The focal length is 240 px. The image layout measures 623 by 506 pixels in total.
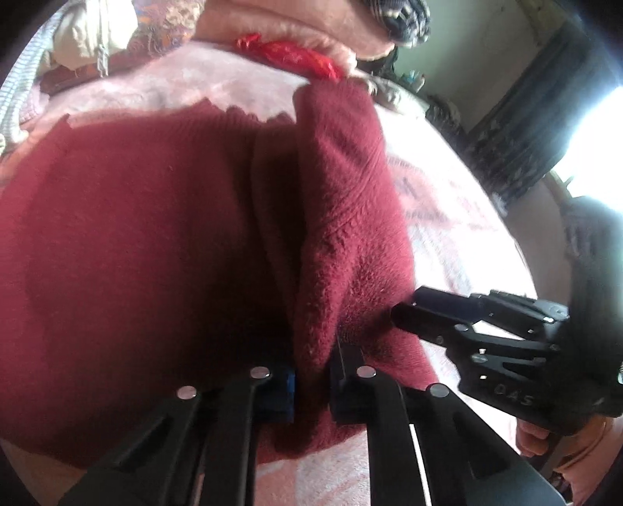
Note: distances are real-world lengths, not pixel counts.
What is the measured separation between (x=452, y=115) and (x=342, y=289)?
7.316ft

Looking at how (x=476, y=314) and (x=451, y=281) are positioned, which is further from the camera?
(x=451, y=281)

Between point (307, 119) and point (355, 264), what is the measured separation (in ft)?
0.341

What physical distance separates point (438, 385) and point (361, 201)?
101mm

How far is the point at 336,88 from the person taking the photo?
0.165 m

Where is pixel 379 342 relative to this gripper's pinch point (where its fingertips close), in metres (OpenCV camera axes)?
(0.041, 0.012, 0.003)

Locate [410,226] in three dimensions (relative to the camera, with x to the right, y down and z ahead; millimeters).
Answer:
(119, -45, 265)

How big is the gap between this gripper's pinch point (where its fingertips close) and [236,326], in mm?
40

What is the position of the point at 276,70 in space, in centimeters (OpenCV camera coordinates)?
(-7.4, -42.0, 38.9)

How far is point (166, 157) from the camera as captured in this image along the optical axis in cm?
13.7

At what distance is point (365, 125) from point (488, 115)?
2.637m

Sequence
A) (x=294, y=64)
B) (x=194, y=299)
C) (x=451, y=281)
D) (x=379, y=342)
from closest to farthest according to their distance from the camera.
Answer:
(x=194, y=299) < (x=379, y=342) < (x=451, y=281) < (x=294, y=64)

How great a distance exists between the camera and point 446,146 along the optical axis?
0.623m

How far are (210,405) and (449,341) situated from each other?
0.117m

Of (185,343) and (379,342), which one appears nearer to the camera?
(185,343)

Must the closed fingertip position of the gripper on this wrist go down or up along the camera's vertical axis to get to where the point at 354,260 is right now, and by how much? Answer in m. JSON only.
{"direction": "up", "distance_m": 0.037}

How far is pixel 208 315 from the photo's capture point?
4.47 inches

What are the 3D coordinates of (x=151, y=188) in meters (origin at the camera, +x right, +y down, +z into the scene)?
(-0.100, -0.048, 0.122)

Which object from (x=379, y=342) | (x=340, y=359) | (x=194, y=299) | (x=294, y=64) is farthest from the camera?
(x=294, y=64)

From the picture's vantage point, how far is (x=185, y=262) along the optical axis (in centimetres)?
11.6

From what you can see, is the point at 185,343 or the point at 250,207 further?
the point at 250,207

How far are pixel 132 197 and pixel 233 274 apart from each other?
0.273 feet

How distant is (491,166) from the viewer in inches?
64.75

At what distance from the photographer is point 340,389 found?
7.4 centimetres

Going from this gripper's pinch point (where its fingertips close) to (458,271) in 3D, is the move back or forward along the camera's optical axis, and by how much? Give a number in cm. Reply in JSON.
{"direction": "forward", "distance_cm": 13.9}

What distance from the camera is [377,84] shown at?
504mm

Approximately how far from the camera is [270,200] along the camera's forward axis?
0.147 metres
